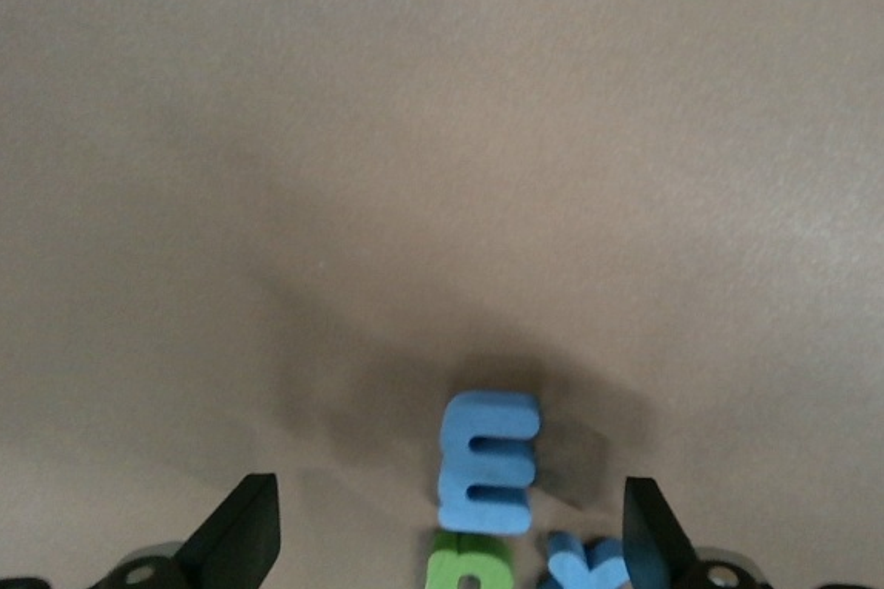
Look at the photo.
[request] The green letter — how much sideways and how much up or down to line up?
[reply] right: 0.7 cm and down: 0.7 cm
